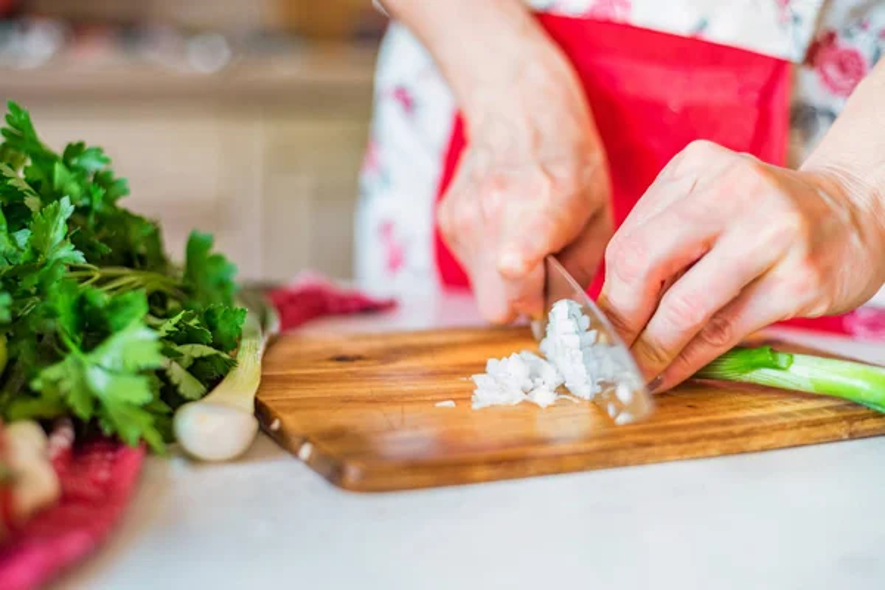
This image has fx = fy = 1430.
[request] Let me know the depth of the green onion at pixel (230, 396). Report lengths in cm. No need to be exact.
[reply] 75 cm
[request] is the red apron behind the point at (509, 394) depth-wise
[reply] yes
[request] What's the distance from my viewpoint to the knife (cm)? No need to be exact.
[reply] 74 cm
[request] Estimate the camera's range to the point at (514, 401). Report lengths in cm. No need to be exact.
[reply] 77 cm
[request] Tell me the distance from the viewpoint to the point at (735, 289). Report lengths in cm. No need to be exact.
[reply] 75 cm
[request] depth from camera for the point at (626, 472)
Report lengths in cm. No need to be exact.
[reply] 72 cm
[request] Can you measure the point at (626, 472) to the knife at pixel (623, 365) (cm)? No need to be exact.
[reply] 6 cm
